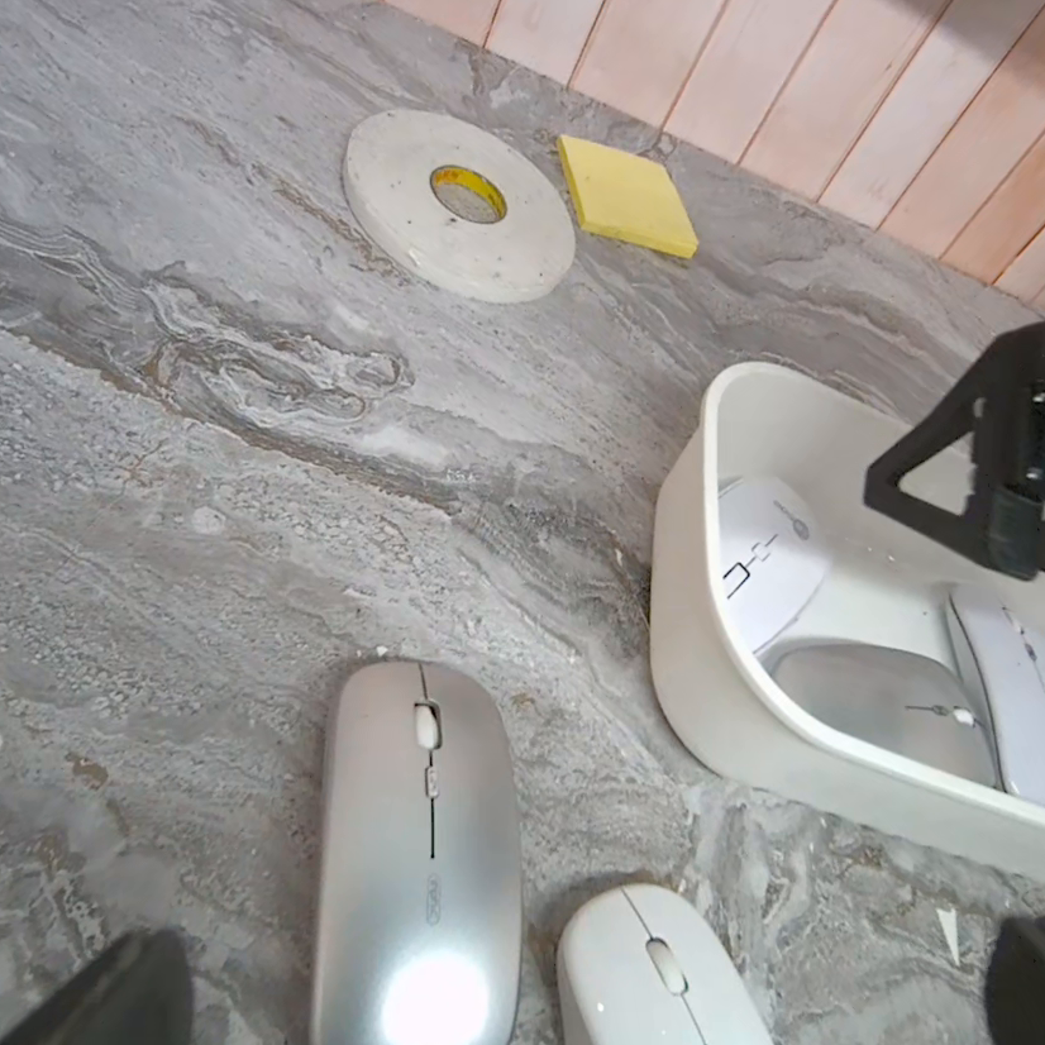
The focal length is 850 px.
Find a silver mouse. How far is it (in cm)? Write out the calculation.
Position in the image: (413, 987)
Opposite edges: (320, 880), (520, 892)
Apparent span = √((520 - 320)² + (892 - 880)²) = 200 px
True span ≈ 5.2 cm
Depth = focal length × true span / apparent span = 850 × 5.2 / 200 = 22.1 cm
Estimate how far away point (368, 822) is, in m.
0.225
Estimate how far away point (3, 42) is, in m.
0.363
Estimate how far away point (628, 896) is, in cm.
25.5
